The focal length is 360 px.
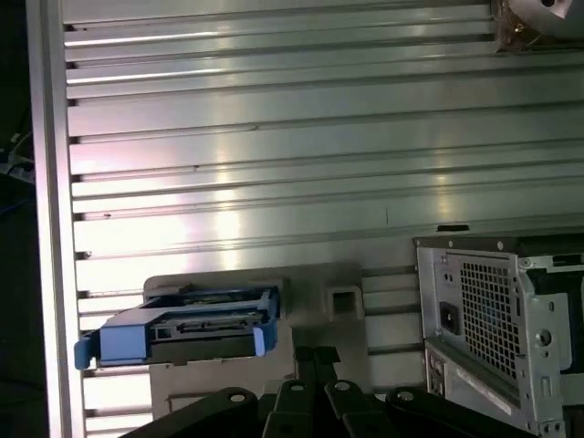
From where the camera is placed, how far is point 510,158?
37.8 centimetres

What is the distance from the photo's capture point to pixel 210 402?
0.104 metres

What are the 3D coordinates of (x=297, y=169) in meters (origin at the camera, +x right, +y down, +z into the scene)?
(0.008, -0.056, 0.376)

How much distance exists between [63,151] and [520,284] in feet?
1.368

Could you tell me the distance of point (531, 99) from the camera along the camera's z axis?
0.381m

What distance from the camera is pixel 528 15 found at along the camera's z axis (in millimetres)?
366

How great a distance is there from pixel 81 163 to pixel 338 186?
26.8cm

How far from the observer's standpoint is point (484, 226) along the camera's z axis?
14.75 inches

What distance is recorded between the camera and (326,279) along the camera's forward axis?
1.202ft

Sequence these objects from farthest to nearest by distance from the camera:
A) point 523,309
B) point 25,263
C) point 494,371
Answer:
1. point 25,263
2. point 494,371
3. point 523,309

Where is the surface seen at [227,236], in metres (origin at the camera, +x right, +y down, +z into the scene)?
(-0.064, 0.014, 0.372)

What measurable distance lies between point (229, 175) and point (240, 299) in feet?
0.465

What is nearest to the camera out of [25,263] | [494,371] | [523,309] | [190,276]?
[523,309]

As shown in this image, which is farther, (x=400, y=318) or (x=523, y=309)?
(x=400, y=318)

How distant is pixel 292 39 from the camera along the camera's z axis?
38.0 centimetres

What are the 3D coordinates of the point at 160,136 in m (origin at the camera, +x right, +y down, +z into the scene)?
(-0.135, -0.091, 0.377)

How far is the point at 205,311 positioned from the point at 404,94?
296 mm

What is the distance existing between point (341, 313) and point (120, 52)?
35.1 cm

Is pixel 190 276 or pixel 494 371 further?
pixel 190 276

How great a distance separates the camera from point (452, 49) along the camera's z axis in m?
0.382

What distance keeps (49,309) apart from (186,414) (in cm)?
34.6

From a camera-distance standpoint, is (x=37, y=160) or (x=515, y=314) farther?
(x=37, y=160)

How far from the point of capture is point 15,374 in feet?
3.817
